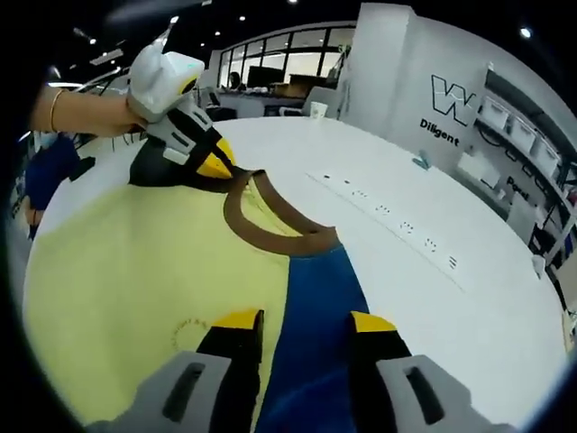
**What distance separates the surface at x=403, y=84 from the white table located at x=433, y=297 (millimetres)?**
2562 mm.

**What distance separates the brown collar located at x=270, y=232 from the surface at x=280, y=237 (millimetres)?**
12 mm.

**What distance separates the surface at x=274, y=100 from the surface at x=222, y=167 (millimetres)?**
2004 mm.

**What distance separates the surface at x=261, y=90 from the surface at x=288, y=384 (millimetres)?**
2433 mm.

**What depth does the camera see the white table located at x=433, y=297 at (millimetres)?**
152 mm.

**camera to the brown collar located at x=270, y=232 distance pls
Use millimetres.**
180 mm.

